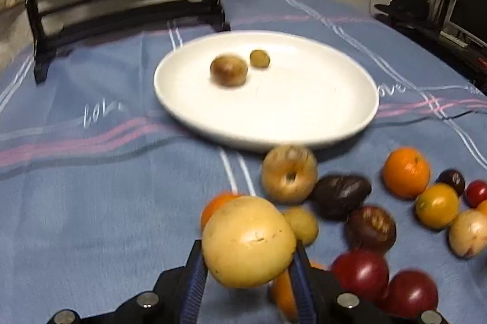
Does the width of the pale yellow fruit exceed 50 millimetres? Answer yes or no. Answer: No
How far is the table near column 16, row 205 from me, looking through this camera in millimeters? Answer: 197 millimetres
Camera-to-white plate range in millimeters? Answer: 288 millimetres
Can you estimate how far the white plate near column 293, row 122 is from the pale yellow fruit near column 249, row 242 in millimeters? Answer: 210 millimetres
